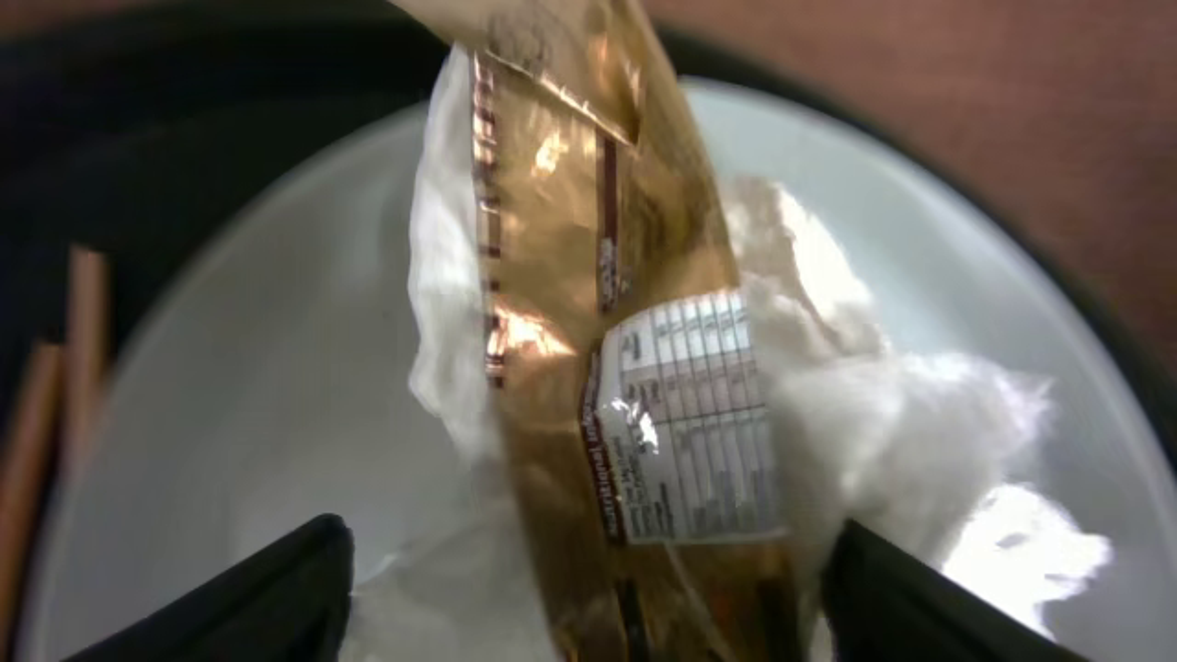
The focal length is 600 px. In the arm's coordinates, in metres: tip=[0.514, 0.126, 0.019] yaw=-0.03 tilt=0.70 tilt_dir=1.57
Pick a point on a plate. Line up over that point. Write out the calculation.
Plate: at (267, 431)
Going straight down, the gripper lands at: (582, 548)
Error right in the image ~ -0.065 m
Error up in the image ~ 0.020 m
Image right, in the arm's axes = (cos(yaw), sin(yaw)) = (cos(-0.03), sin(-0.03)) = (1.000, -0.030)
Image up, in the arm's axes = (-sin(yaw), cos(yaw)) = (0.030, 1.000)
Move = error right * image right + error up * image up = -0.065 * (1.000, -0.030) + 0.020 * (0.030, 1.000) = (-0.064, 0.022) m
Target = tip + move = (0.514, 0.126) + (-0.064, 0.022) = (0.450, 0.148) m
Distance to move = sqrt((-0.064)**2 + 0.022**2) = 0.068 m
Already lined up (within 0.02 m)? 0.068 >= 0.02, so no
